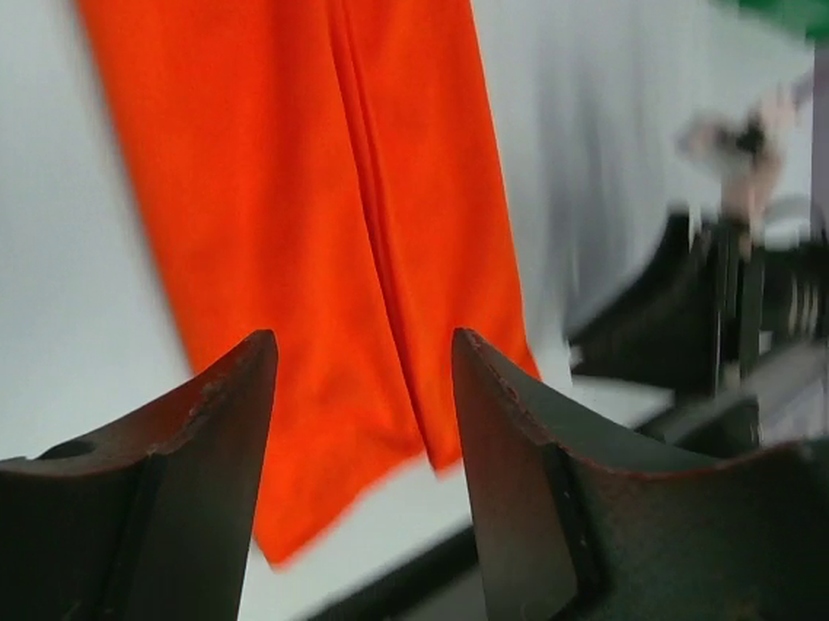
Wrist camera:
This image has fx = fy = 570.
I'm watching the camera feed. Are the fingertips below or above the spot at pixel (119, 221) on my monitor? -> Below.
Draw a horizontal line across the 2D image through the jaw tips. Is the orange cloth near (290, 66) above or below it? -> Above.
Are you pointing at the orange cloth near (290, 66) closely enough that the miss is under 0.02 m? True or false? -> False.
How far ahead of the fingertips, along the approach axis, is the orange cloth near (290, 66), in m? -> 0.153
